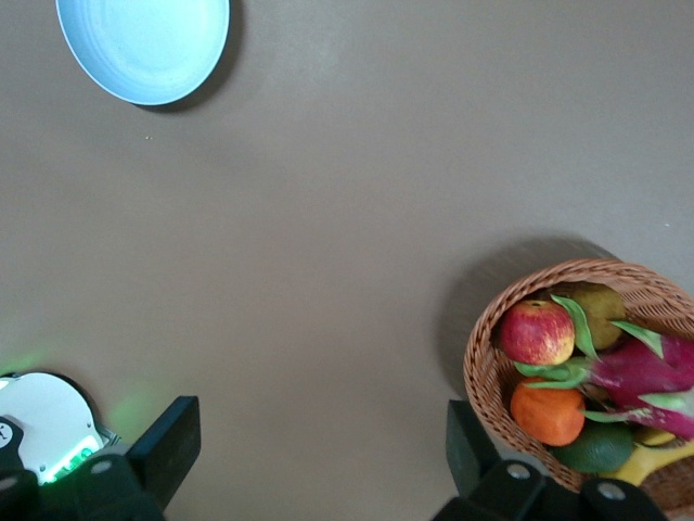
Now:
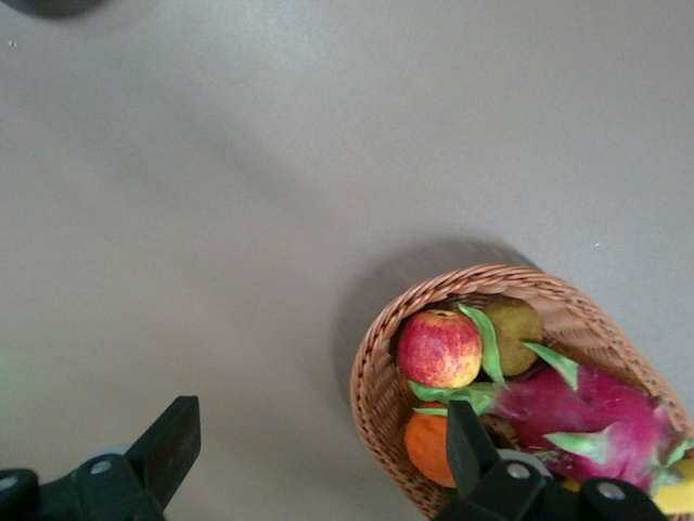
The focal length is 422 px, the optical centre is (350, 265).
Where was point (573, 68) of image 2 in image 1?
[628, 81]
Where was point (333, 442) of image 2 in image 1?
[445, 419]
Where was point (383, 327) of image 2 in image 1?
[489, 320]
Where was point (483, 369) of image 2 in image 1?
[576, 346]
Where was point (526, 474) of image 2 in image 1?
on the gripper
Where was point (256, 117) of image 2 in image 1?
[355, 160]
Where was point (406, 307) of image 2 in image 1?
[507, 302]
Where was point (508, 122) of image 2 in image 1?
[573, 134]
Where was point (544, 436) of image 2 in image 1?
[638, 397]
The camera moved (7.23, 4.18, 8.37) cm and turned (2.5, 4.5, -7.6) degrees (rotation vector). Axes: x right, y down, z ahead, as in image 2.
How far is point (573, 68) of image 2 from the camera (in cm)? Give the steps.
Match in image 1: (628, 81)
Lens distortion: small
With the camera's turn undone = (628, 81) rotated by (-2.5, -4.5, 7.6) degrees = (598, 144)
Parallax in y = 144 − 68 = 76 px
Pixels from centre = 144 − 265 = -121 px
Depth = (focal length × move down − pixels from centre × move ahead) / parallax = (422 × 4.18 − (-121) × 8.37) / 76 = (1763.96 − (-1012.77)) / 76 = 2776.73 / 76 = 36.5 cm
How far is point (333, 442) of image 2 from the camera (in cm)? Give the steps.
Match in image 1: (445, 419)
Lens distortion: small
With the camera's turn undone = (445, 419) rotated by (-2.5, -4.5, 7.6) degrees = (390, 447)
Parallax in x = 390 − 333 = 57 px
Pixels from centre = 390 − 350 = 40 px
Depth = (focal length × move right − pixels from centre × move ahead) / parallax = (422 × 7.23 − 40 × 8.37) / 57 = (3051.06 − 334.8) / 57 = 2716.26 / 57 = 47.7 cm
